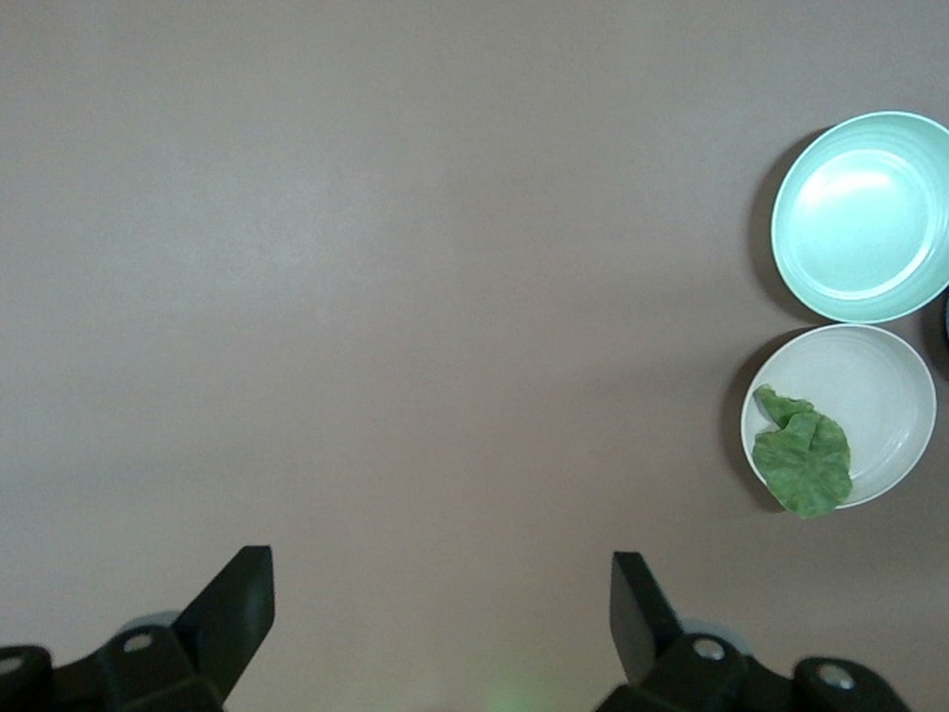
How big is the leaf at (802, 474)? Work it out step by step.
Physical size ≈ 12.0 cm
Edges: (802, 401), (802, 516)
Size in pixels = 516 - 401 = 115 px
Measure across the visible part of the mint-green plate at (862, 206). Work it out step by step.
Physical size ≈ 19.5 cm
Edges: (860, 116), (860, 322)
Size in pixels = 322 - 116 = 206 px
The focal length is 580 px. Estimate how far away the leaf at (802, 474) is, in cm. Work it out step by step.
Depth = focal length * physical size / size in pixels = 580 * 12.0 / 115 = 60.5 cm
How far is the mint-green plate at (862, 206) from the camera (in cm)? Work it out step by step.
Depth = focal length * physical size / size in pixels = 580 * 19.5 / 206 = 54.9 cm
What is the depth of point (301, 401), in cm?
61.2
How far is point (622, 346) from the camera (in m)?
0.60
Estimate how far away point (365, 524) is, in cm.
63.8
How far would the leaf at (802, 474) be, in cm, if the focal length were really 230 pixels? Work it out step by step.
Depth = focal length * physical size / size in pixels = 230 * 12.0 / 115 = 24.0 cm
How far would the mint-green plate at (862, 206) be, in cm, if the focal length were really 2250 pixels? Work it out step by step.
Depth = focal length * physical size / size in pixels = 2250 * 19.5 / 206 = 213.0 cm
